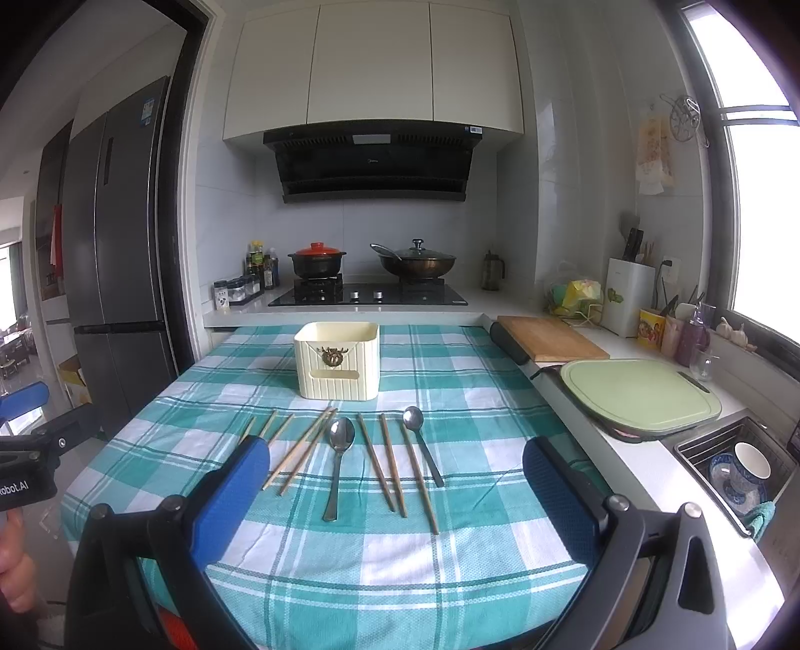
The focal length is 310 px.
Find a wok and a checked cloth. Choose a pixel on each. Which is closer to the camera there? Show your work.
Wok: pixel (417, 263), depth ~ 114.7 cm
Checked cloth: pixel (450, 565), depth ~ 26.8 cm
Depths: 26.8 < 114.7
Closer to the camera: checked cloth
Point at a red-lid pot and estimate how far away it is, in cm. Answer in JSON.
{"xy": [317, 260], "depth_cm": 119.4}
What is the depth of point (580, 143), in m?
0.851
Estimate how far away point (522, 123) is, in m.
0.952
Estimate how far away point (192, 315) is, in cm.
94.9
